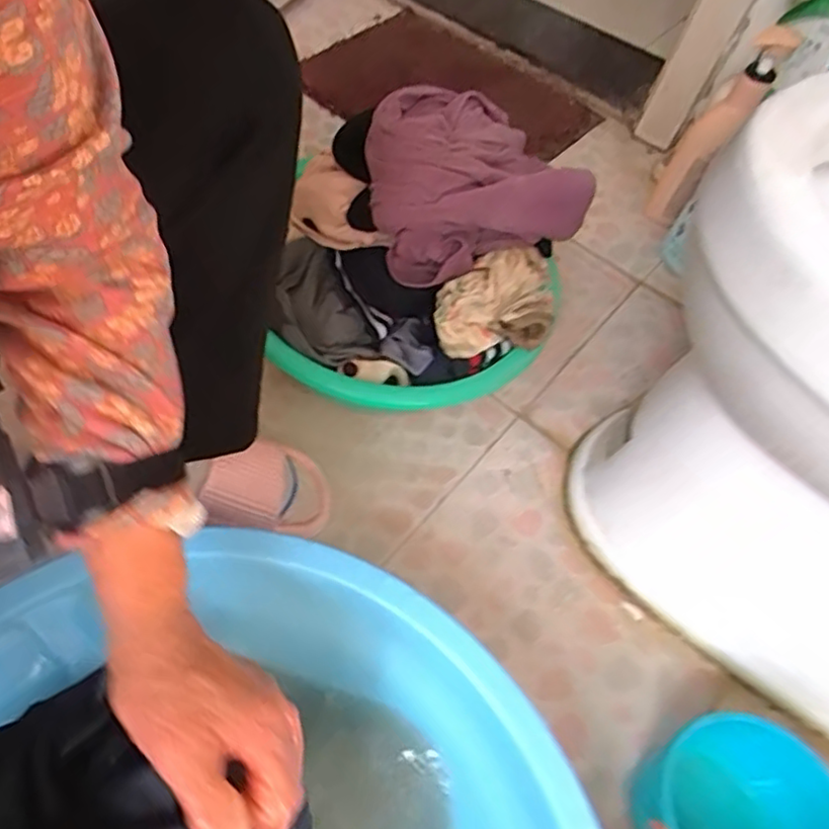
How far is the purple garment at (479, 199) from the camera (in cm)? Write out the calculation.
Endpoints: (368, 186), (596, 186)
True span ~ 21.6 cm
Span in pixels = 596 - 368 = 228 px
Focal length ~ 660 px
Distance = focal length * true span / span in pixels = 660 * 21.6 / 228 = 62.5 cm
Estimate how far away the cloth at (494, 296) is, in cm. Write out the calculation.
Endpoints: (435, 302), (554, 302)
True span ~ 11.5 cm
Span in pixels = 554 - 435 = 119 px
Distance = focal length * true span / span in pixels = 660 * 11.5 / 119 = 63.8 cm
